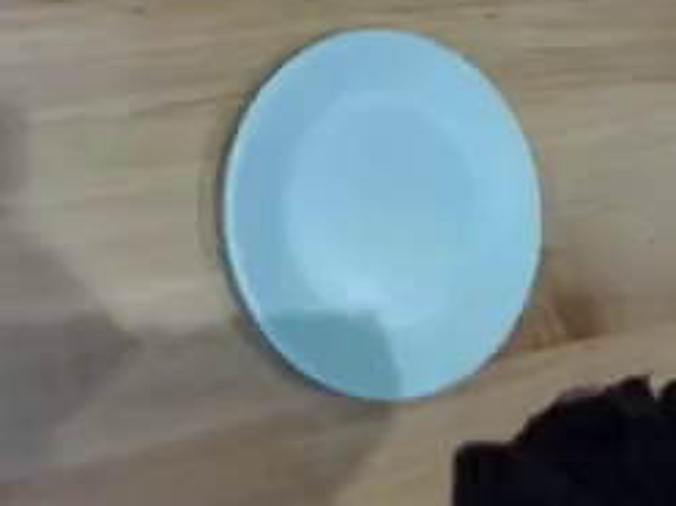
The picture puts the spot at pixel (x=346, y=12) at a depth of 319 millimeters.
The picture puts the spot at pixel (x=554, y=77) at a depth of 357 millimeters.
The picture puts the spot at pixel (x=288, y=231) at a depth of 303 millimeters.
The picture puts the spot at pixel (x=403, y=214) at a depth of 321 millimeters.
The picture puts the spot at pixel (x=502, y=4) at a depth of 347 millimeters.
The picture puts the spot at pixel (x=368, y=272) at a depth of 315 millimeters.
